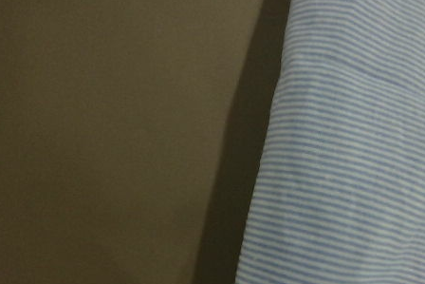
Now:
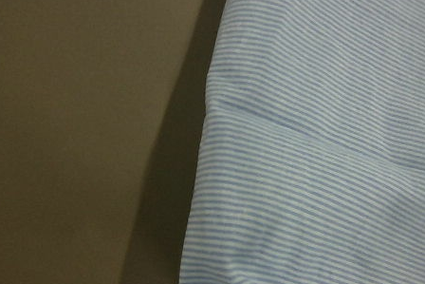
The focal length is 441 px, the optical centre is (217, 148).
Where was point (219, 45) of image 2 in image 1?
out of view
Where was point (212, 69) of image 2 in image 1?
[292, 20]
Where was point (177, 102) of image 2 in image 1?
[251, 57]
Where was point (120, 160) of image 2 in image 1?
[190, 119]
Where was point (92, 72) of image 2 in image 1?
[159, 24]
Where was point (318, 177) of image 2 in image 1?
[413, 137]
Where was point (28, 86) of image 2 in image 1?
[92, 39]
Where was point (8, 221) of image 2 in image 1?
[72, 184]
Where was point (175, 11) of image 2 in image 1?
out of view
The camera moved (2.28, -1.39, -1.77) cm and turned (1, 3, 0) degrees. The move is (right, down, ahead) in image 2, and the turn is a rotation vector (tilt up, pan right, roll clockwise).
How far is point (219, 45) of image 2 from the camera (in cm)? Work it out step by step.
In image 1: out of view, so can't triangulate
Estimated depth ≈ 19.5 cm
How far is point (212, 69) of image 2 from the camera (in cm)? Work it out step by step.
In image 1: (292, 20)
Lens distortion: small
Corrected for the turn = (292, 20) rotated by (-1, -3, 0) degrees = (268, 29)
Parallax in x = 268 - 212 = 56 px
Pixels from centre = 268 - 217 = 51 px
Depth = (focal length × move right - pixels from centre × move ahead) / parallax = (441 × 2.28 - 51 × (-1.77)) / 56 = (1005.48 - (-90.27)) / 56 = 1095.75 / 56 = 19.6 cm
